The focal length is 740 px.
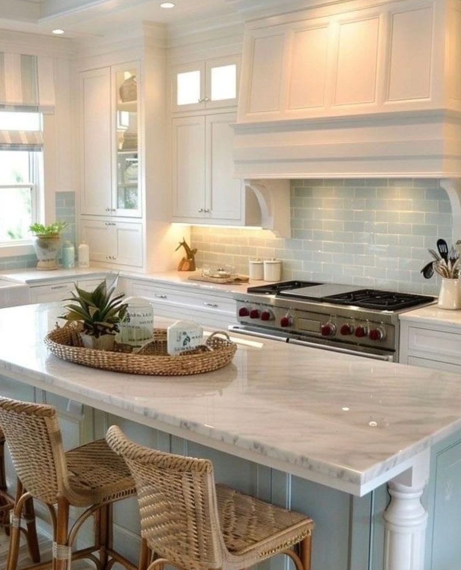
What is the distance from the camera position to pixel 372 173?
13.5 feet

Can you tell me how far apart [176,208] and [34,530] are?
3.04 metres

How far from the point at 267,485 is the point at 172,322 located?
1.33 metres

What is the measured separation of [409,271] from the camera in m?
4.59

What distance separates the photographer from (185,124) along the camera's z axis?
5485mm

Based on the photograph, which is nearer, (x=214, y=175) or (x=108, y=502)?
(x=108, y=502)

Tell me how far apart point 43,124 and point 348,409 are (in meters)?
4.48

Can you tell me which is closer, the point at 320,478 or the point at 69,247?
the point at 320,478

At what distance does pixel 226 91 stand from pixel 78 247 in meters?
1.81

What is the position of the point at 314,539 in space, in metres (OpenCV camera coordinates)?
(0.25, 0.76, 2.23)

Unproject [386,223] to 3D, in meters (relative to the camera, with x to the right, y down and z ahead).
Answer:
(0.98, -0.39, 4.66)

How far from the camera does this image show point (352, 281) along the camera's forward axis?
4880 mm

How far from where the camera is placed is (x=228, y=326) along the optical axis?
491cm

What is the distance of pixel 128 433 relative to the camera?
2858 mm

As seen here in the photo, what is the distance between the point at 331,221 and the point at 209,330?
1760 mm

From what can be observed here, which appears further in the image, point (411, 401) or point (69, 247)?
point (69, 247)

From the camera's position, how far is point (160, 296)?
5.45 metres

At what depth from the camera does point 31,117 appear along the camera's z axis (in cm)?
591

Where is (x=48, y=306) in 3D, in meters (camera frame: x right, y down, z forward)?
(-0.99, 0.12, 4.01)

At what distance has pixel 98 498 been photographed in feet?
7.90

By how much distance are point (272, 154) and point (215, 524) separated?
10.1 ft

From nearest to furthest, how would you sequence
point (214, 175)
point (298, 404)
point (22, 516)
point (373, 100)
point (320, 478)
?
1. point (320, 478)
2. point (298, 404)
3. point (22, 516)
4. point (373, 100)
5. point (214, 175)

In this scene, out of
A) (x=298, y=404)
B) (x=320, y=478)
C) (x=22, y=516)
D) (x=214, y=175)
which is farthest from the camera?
(x=214, y=175)
